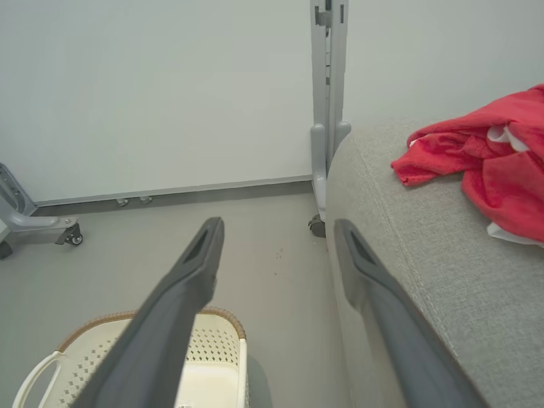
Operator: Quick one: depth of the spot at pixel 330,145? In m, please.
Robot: ~0.801 m
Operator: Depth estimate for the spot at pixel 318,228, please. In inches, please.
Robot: ~29.4 in
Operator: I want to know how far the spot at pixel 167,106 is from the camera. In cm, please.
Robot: ~75.2 cm
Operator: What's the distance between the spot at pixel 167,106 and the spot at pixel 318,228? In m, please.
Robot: ~0.522 m
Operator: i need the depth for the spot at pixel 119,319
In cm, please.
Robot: ~44.3 cm
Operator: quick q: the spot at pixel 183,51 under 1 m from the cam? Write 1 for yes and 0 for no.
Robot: 1
